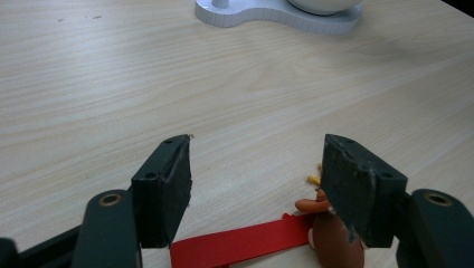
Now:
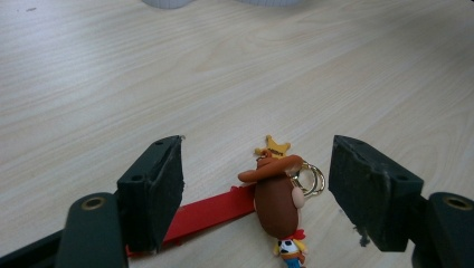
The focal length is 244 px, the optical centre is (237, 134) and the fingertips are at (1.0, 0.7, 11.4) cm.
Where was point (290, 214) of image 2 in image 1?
[355, 255]
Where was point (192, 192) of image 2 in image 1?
[243, 215]
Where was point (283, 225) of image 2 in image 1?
[348, 265]
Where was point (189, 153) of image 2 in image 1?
[240, 172]
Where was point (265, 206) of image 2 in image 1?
[325, 241]
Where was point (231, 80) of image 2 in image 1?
[283, 103]
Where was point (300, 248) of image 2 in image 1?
out of view
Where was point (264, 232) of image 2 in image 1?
[319, 266]
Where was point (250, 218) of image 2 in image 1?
[304, 250]
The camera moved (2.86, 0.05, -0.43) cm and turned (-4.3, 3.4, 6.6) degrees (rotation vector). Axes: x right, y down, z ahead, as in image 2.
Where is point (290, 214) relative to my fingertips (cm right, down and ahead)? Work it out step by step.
Match in image 1: (355, 255)
Lens distortion: small
Without the rotation = (355, 255) rotated by (4.3, -3.4, -6.6) degrees = (346, 218)
Shift in x = 346 − 290 = 56 px
Pixels from centre = 346 − 237 = 109 px
Depth = (focal length × move right − pixels from centre × move ahead) ÷ shift = (244 × 2.86 − 109 × (-0.43)) ÷ 56 = (697.84 − (-46.87)) ÷ 56 = 744.71 ÷ 56 = 13.3 cm
Right of the camera = (x − centre x) × depth ÷ focal length = (290 − 237) × 13.3 ÷ 244 = 2.9 cm
Down from the camera = (y − centre y) × depth ÷ focal length = (214 − 134) × 13.3 ÷ 244 = 4.4 cm
Offset = (right, down, depth) − fingertips = (2.9, 4.4, 13.3) − (1.0, 0.7, 11.4) = (1.9, 3.7, 1.9) cm
Between the fingers? no
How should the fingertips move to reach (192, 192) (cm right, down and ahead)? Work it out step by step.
Match in image 1: (243, 215)
Lens distortion: small
Without the rotation = (243, 215) rotated by (4.3, -3.4, -6.6) degrees = (237, 195)
Shift in x = 237 − 192 = 45 px
Pixels from centre = 237 − 237 = 0 px
Depth = (focal length × move right − pixels from centre × move ahead) ÷ shift = (244 × 2.86 − 0 × (-0.43)) ÷ 45 = (697.84 − 0) ÷ 45 = 697.84 ÷ 45 = 15.5 cm
Right of the camera = (x − centre x) × depth ÷ focal length = (192 − 237) × 15.5 ÷ 244 = -2.9 cm
Down from the camera = (y − centre y) × depth ÷ focal length = (192 − 134) × 15.5 ÷ 244 = 3.7 cm
Offset = (right, down, depth) − fingertips = (-2.9, 3.7, 15.5) − (1.0, 0.7, 11.4) = (-3.9, 3.0, 4.1) cm
Between the fingers? no
